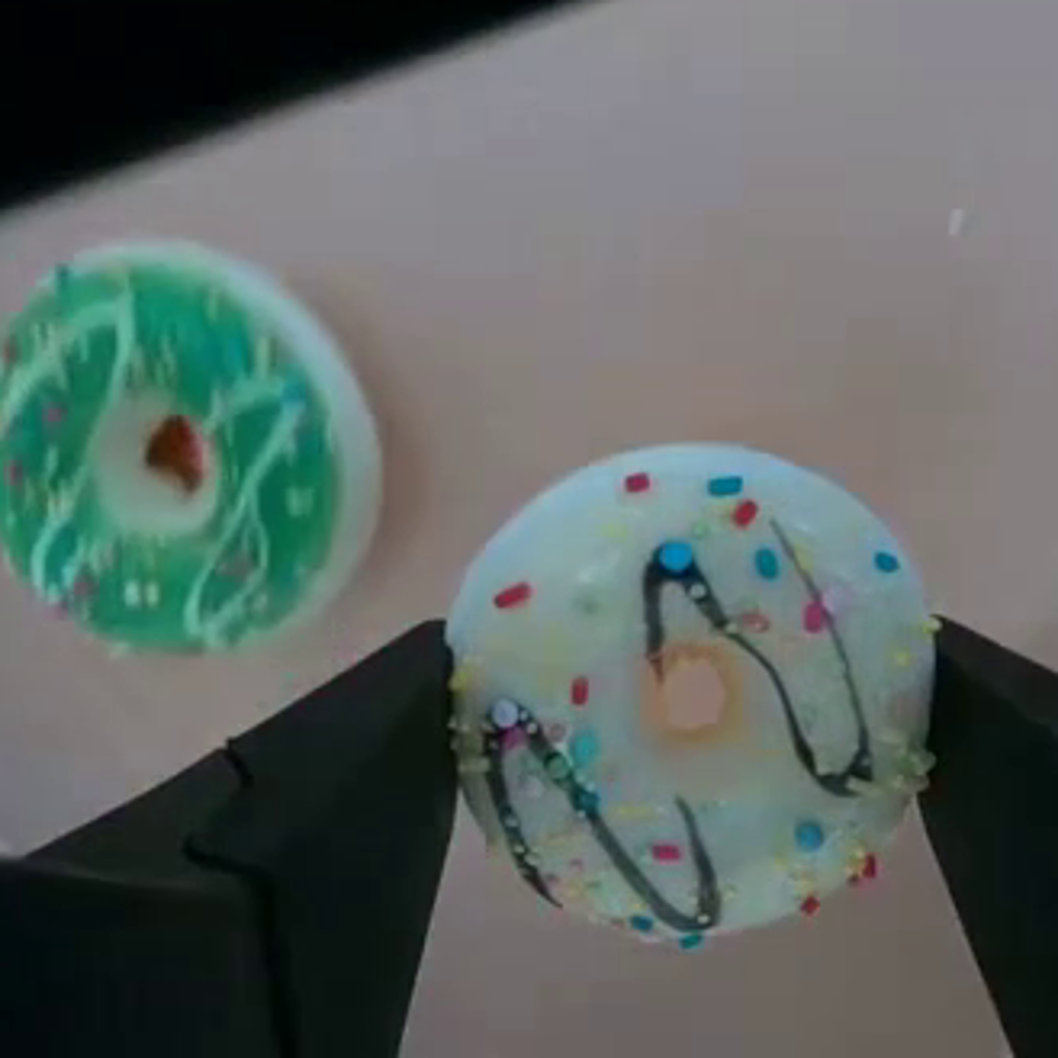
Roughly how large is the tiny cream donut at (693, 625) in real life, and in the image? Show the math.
Real size ~ 4.6 cm
Edges: (677, 445), (713, 929)
Size in the image = sqrt((713 - 677)**2 + (929 - 445)**2) = 485 px
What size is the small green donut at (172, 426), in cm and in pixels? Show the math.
Real size ~ 4.9 cm
Edges: (17, 316), (334, 594)
Size in the image = sqrt((334 - 17)**2 + (594 - 316)**2) = 422 px
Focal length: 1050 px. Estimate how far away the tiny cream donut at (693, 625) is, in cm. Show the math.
Depth = focal length * real size / size in the image = 1050 * 4.6 / 485 = 10.0 cm
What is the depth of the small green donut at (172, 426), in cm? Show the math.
Depth = focal length * real size / size in the image = 1050 * 4.9 / 422 = 12.2 cm
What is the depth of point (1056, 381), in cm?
11.5
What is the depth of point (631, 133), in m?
0.114
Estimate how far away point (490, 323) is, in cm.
12.2
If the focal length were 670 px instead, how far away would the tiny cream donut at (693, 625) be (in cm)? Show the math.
Depth = focal length * real size / size in the image = 670 * 4.6 / 485 = 6.4 cm
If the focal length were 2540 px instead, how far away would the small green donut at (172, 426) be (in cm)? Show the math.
Depth = focal length * real size / size in the image = 2540 * 4.9 / 422 = 29.5 cm
